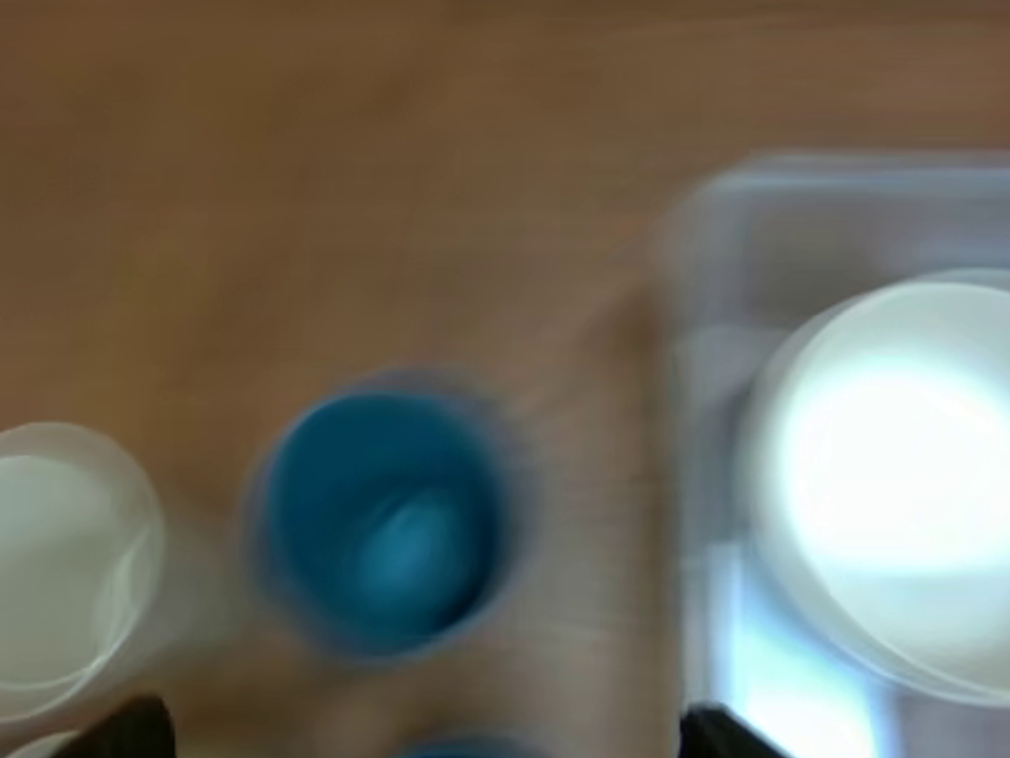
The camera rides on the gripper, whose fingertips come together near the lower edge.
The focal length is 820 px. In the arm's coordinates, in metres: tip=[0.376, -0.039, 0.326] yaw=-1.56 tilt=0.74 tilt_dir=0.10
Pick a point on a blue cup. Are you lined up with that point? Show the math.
Blue cup: at (383, 511)
Spot straight below the gripper: (480, 694)
Error right in the image ≈ -0.035 m
Error up in the image ≈ 0.070 m
Image right, in the arm's axes = (cos(yaw), sin(yaw)) = (cos(-1.56), sin(-1.56)) = (0.011, -1.000)
Image up, in the arm's axes = (-sin(yaw), cos(yaw)) = (1.000, 0.011)
Move = error right × image right + error up × image up = -0.035 × (0.011, -1.000) + 0.070 × (1.000, 0.011) = (0.070, 0.036) m
Goal = tip + move = (0.376, -0.039) + (0.070, 0.036) = (0.446, -0.003) m
Length of the move = √(0.070² + 0.036²) = 0.079 m
Lined up (within 0.02 m)? 0.079 ≥ 0.02, so no
